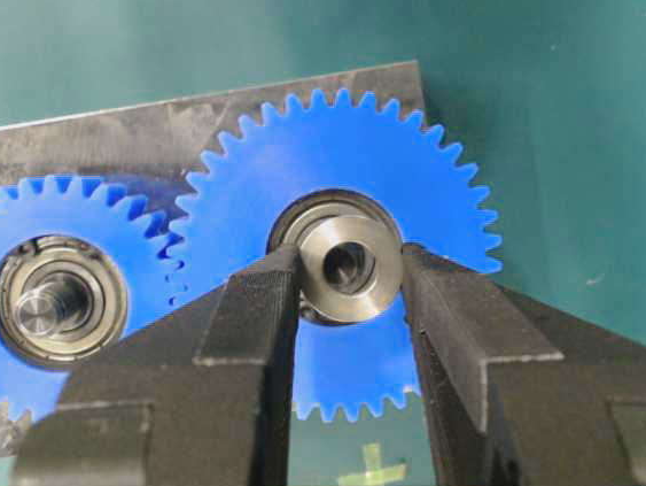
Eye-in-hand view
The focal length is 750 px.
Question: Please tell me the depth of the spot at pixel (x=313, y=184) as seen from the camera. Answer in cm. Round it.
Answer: Its depth is about 18 cm.

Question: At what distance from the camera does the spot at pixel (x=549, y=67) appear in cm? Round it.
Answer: Maybe 24 cm.

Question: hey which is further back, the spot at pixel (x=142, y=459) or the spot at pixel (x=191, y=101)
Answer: Probably the spot at pixel (x=191, y=101).

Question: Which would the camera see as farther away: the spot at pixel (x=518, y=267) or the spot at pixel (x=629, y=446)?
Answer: It would be the spot at pixel (x=518, y=267).

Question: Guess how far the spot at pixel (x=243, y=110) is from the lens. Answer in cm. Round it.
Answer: Maybe 22 cm.

